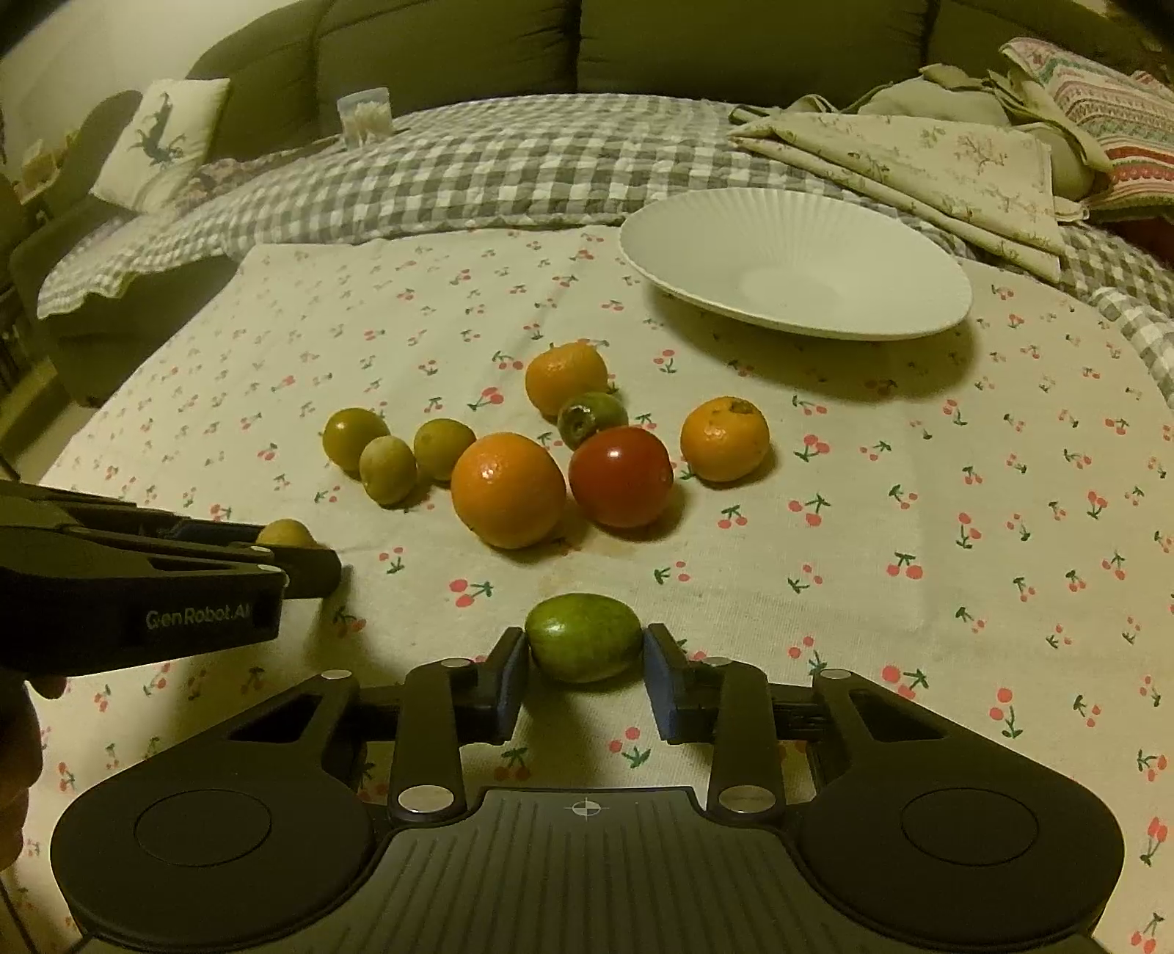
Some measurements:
farther target (the red tomato, the small brownish round fruit @ [352, 428]): small brownish round fruit
farther target (the white plate, the green fruit @ [585, 637]): white plate
the red tomato width estimate (centimeters): 3.7
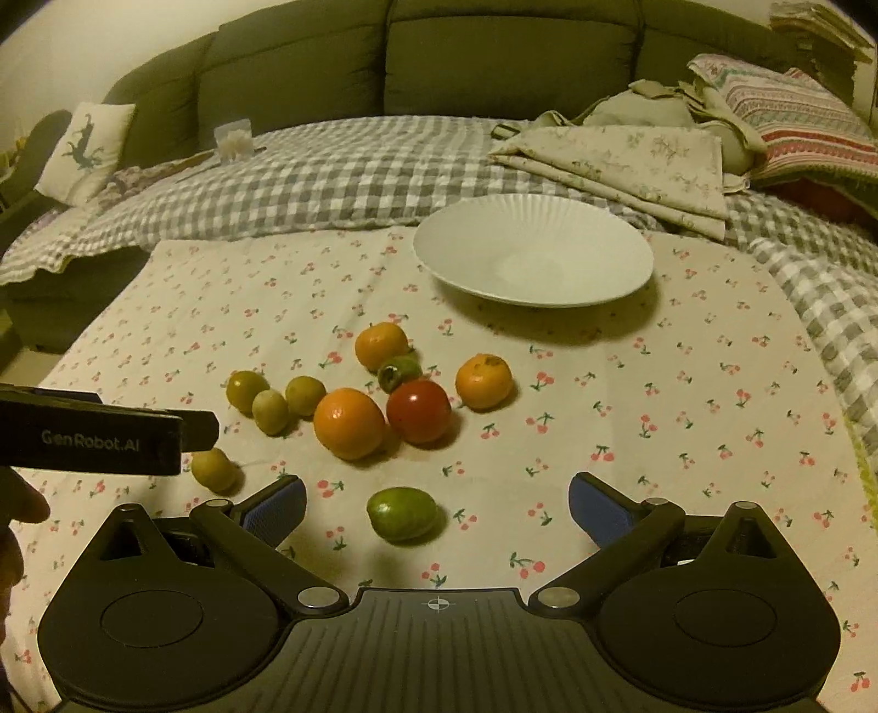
farther target (the green fruit @ [400, 513], the white plate): white plate
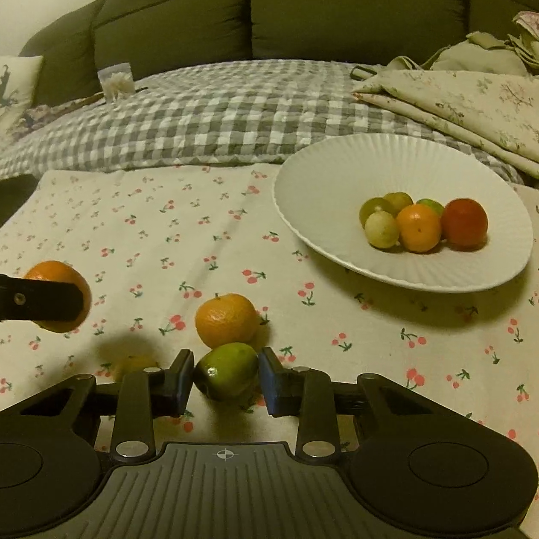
farther target (the green fruit @ [224, 372], the white plate): white plate
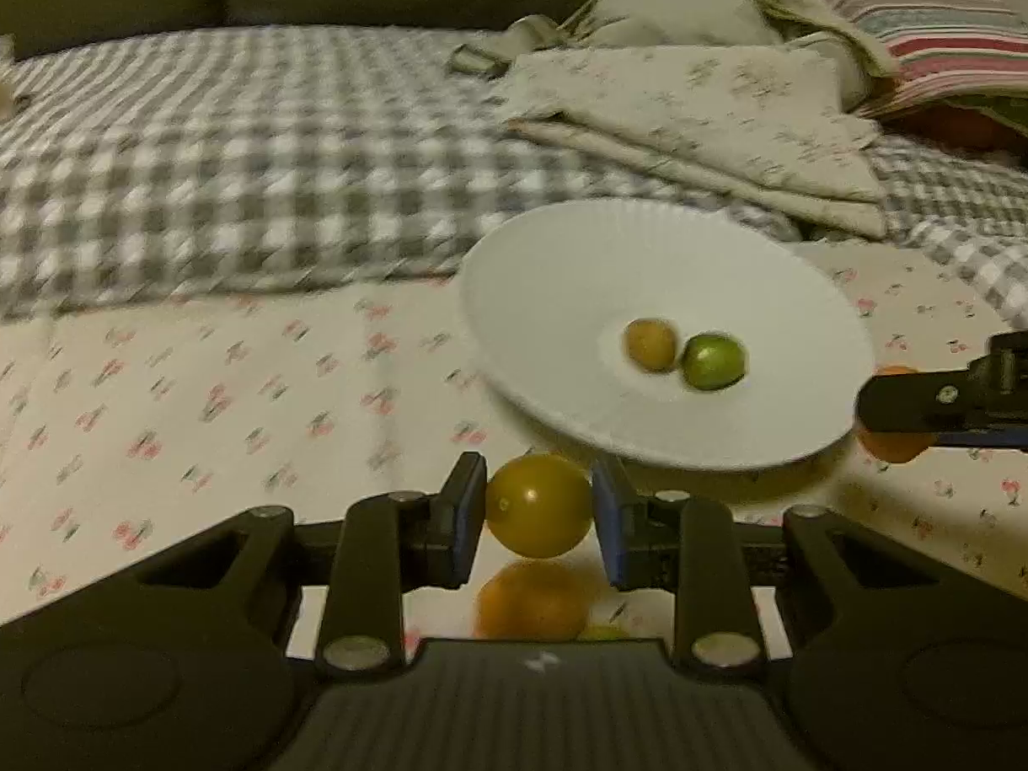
farther target (the white plate, the cherry-print cloth @ [40, 455]): white plate
